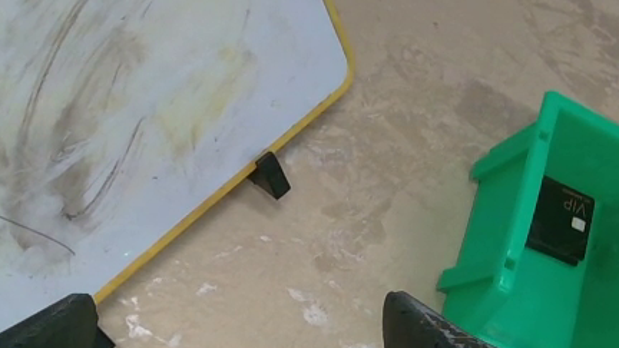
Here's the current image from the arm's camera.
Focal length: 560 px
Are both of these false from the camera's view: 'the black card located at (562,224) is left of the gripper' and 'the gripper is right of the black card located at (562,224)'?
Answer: yes
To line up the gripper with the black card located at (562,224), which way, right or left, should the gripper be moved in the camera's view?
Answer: right
